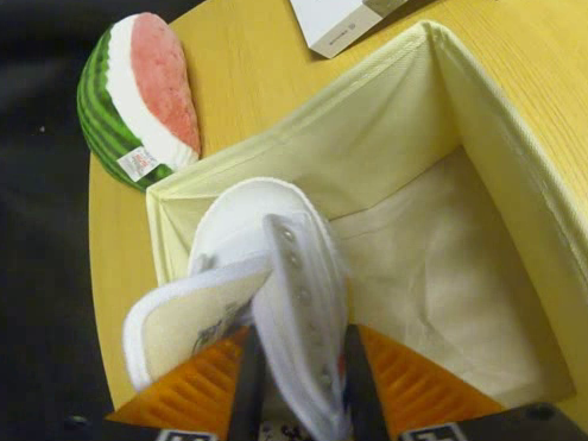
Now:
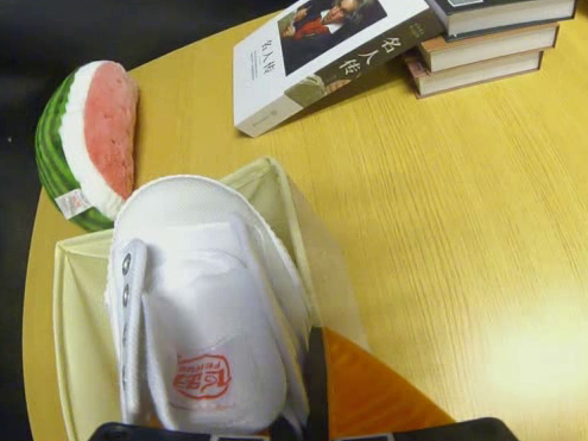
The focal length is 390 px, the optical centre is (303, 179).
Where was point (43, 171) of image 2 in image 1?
[93, 137]
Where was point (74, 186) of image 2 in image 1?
[134, 144]
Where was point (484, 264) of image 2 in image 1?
out of view
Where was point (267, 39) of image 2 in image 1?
out of view
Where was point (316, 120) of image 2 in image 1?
[395, 31]
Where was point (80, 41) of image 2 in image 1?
[103, 6]
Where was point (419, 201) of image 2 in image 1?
[535, 98]
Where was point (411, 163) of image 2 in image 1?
[513, 61]
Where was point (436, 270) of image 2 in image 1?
[572, 167]
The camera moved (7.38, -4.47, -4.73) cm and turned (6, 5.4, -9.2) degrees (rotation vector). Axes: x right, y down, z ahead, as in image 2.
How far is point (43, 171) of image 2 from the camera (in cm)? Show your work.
Same point in image 1: (93, 137)
Lens distortion: too large to triangulate
Depth by eye ≈ 45.3 cm
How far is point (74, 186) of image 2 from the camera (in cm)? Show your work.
Same point in image 1: (134, 144)
Lens distortion: too large to triangulate
Depth by eye ≈ 43.4 cm
